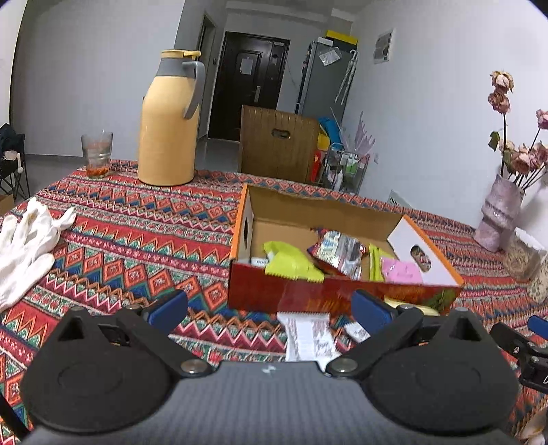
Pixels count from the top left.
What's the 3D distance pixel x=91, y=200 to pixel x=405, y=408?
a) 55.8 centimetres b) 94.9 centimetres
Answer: a
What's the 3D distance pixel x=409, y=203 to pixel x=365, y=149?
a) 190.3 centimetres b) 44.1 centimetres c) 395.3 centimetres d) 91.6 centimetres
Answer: d
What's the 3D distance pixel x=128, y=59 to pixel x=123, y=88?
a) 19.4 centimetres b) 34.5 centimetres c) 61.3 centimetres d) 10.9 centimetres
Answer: b
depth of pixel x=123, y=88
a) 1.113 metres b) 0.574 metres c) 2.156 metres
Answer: c
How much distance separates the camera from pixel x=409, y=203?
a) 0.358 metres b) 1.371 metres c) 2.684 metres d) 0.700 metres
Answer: b
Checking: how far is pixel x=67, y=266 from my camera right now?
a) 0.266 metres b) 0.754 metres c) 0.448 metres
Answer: a
